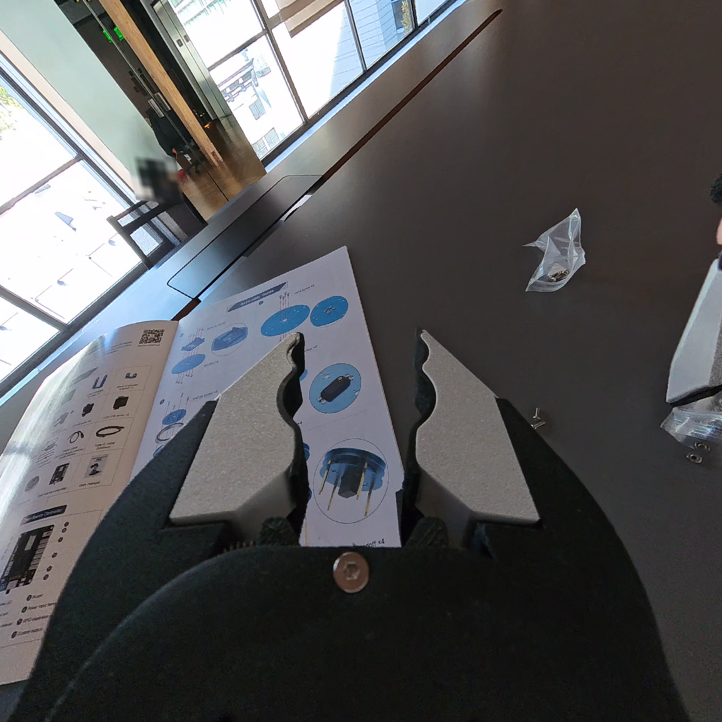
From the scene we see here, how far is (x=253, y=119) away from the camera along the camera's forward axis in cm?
323.5

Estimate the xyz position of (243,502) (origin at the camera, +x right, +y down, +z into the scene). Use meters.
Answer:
(-0.025, 0.030, 0.065)

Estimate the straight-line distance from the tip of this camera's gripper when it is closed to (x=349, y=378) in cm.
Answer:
6.9

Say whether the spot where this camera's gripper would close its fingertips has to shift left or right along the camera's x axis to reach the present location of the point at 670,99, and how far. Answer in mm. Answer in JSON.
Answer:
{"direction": "right", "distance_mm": 264}

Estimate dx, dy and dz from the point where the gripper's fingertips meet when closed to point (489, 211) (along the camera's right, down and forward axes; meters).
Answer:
(0.112, -0.116, 0.110)

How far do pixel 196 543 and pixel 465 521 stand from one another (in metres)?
0.05

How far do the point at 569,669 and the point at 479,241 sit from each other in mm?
257

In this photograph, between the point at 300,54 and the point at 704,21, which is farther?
the point at 300,54

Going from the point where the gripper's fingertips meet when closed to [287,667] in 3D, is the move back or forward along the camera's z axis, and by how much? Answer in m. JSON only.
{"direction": "back", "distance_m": 0.112}

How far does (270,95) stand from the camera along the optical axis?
3.26 m

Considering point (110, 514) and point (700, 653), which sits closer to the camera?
point (110, 514)

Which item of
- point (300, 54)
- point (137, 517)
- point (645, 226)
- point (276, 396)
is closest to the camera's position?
point (137, 517)

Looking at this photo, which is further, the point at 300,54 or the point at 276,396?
the point at 300,54

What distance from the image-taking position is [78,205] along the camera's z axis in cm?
247.9

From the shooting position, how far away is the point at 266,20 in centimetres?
295.2

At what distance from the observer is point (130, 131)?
2.48 meters

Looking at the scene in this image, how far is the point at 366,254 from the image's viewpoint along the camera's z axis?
292mm

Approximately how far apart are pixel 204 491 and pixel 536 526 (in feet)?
0.23

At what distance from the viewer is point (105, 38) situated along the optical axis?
233.1cm

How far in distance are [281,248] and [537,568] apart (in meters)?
0.37

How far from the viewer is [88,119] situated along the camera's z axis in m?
2.29

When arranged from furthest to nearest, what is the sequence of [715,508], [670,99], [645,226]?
1. [670,99]
2. [645,226]
3. [715,508]

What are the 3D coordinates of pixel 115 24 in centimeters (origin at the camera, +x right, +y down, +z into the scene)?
(-176.1, -241.3, 217.1)

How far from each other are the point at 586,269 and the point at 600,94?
0.25 m

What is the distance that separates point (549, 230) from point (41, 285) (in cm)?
359.6

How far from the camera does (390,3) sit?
3.85 metres

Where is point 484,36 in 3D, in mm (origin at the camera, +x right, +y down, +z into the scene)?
(213, -559, 521)
